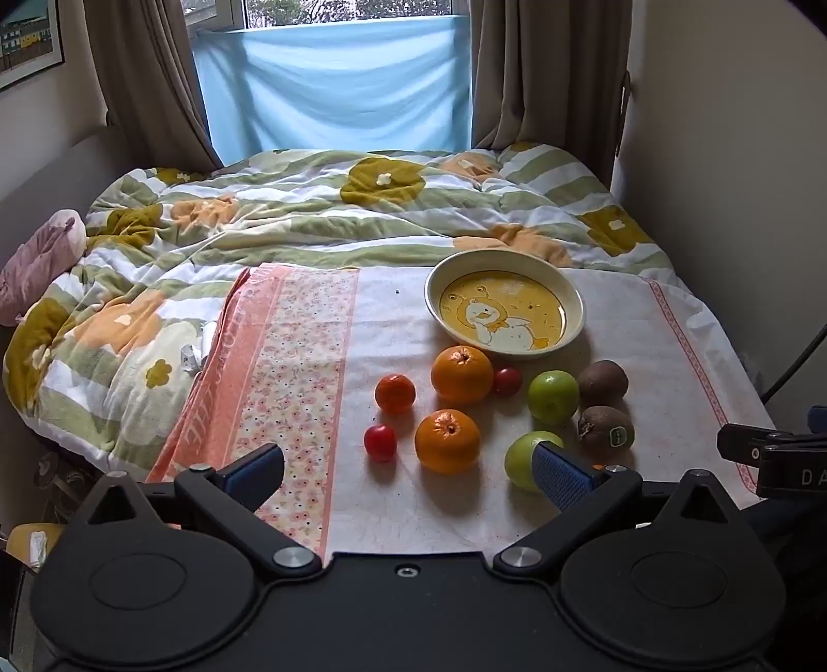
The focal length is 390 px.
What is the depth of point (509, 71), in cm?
100.1
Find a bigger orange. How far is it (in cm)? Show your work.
Pixel: (446, 439)
Opposite edges: (414, 441), (479, 441)
Span in the image = 479 - 414 = 65 px
Actual span ≈ 5.6 cm
Depth = focal length * actual span / span in the image = 390 * 5.6 / 65 = 33.6 cm
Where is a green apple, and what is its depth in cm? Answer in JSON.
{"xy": [518, 456], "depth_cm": 30.7}
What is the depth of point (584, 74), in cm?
103.7
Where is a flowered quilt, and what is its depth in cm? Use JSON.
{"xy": [102, 365], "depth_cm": 63.9}
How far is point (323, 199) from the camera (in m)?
1.034
